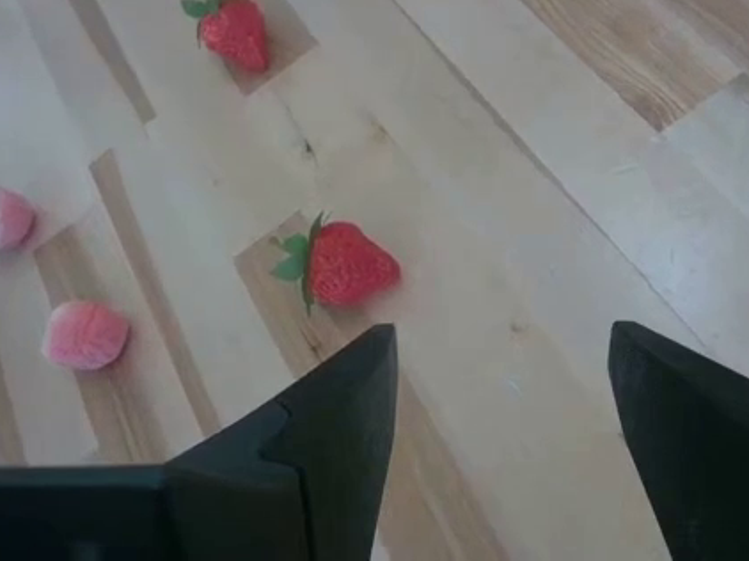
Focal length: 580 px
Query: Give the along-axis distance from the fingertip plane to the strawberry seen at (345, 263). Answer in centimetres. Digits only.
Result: 10.7
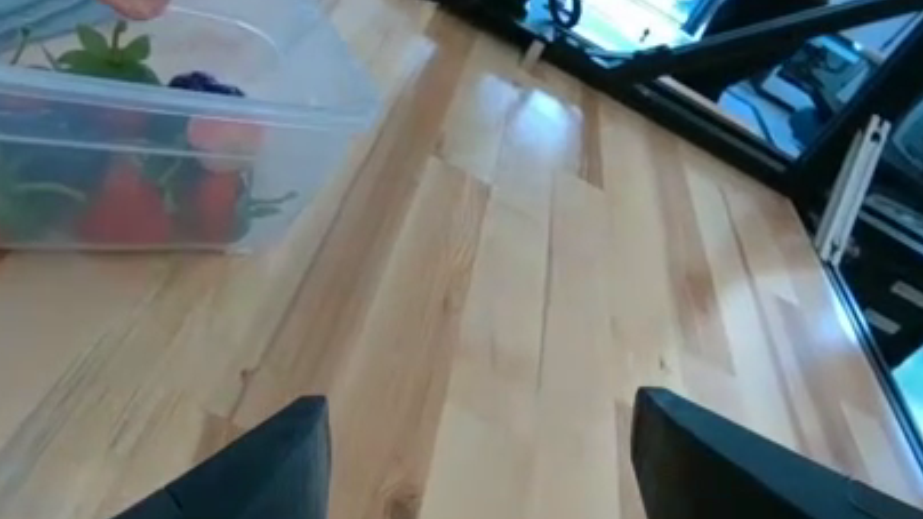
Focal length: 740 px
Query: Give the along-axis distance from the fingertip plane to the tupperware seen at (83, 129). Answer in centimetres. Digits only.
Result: 13.4
